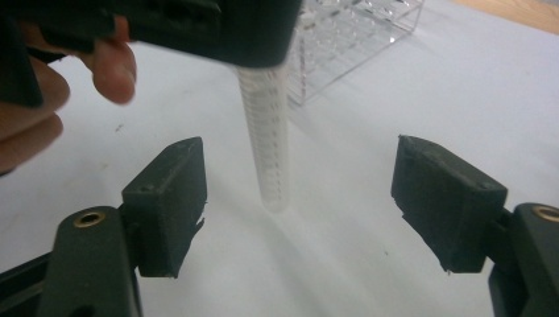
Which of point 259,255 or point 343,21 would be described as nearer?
point 259,255

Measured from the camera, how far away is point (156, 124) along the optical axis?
24.8 centimetres

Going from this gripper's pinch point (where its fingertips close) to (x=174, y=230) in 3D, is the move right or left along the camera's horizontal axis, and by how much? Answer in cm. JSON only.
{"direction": "left", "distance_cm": 3.6}

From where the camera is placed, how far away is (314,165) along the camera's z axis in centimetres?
21.0

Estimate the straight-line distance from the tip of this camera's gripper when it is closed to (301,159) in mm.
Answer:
103

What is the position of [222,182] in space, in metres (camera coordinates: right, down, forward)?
(-0.041, 0.018, 0.208)

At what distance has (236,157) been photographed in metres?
0.220

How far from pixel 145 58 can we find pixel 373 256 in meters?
0.295

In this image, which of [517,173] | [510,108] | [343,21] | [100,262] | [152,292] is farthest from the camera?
[343,21]

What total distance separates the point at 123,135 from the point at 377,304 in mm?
229

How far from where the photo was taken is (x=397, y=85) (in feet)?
0.826

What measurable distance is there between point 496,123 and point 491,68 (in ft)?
0.226

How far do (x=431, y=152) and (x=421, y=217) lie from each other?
0.020m

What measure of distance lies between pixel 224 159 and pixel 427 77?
192 mm

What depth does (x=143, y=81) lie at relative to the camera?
0.939ft

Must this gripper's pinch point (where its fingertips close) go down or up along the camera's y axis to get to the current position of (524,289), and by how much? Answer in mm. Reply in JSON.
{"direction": "down", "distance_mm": 21}

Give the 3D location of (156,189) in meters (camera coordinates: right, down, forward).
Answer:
(-0.030, 0.008, 0.069)

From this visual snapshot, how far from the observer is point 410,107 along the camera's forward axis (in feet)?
0.770

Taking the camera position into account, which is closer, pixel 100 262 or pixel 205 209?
pixel 100 262

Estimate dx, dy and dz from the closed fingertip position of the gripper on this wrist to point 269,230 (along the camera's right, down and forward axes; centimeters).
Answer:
(-1.5, 4.0, 7.2)

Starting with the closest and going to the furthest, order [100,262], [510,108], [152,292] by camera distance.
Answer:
[100,262] → [152,292] → [510,108]

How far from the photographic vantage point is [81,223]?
0.214 feet

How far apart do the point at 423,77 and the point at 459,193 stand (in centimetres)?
21.6

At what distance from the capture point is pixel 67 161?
232 mm

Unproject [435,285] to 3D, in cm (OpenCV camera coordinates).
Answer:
(8.6, 7.0, 15.7)

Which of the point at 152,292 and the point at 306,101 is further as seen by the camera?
the point at 306,101

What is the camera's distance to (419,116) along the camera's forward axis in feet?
0.749
